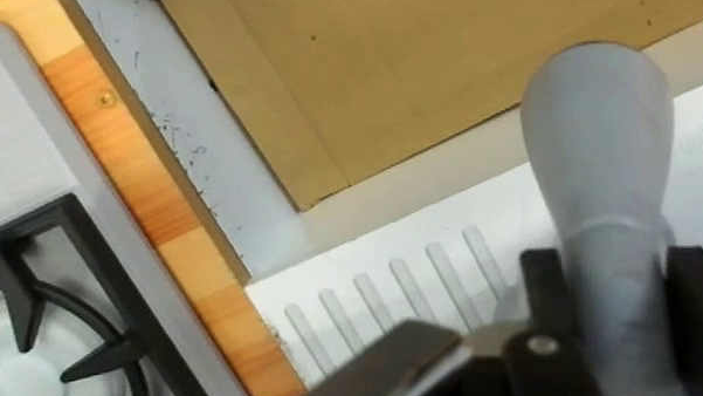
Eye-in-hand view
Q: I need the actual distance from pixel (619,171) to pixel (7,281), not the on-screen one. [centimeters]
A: Best guess: 30.0 centimeters.
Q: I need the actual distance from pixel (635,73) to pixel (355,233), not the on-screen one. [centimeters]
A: Best guess: 22.5 centimeters.
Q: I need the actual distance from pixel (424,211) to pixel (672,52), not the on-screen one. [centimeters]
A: Best guess: 14.4 centimeters.
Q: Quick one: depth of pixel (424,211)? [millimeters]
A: Its depth is about 377 millimeters.
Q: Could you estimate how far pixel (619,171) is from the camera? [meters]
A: It's about 0.169 meters away.
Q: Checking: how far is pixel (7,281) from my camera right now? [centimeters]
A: Somewhere near 39.0 centimeters.
